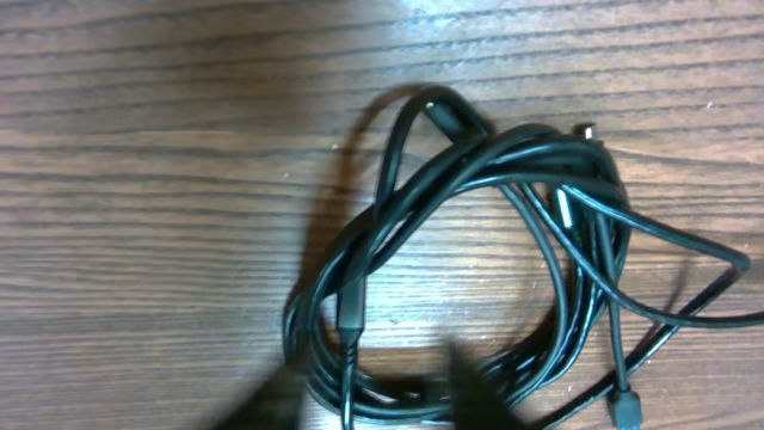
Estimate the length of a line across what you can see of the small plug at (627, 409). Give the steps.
Actual size ≈ 1.7 cm
Endpoints: (610, 409), (640, 409)
Size in the image = 640 − 610 = 30 px
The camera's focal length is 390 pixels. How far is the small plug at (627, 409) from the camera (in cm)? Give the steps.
Distance = focal length × actual size ÷ size in the image = 390 × 1.7 ÷ 30 = 22.1 cm
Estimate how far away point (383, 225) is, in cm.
11.9
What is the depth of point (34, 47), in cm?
11.0
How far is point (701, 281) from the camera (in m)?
0.18
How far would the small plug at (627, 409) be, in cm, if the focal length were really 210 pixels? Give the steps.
Distance = focal length × actual size ÷ size in the image = 210 × 1.7 ÷ 30 = 11.9 cm
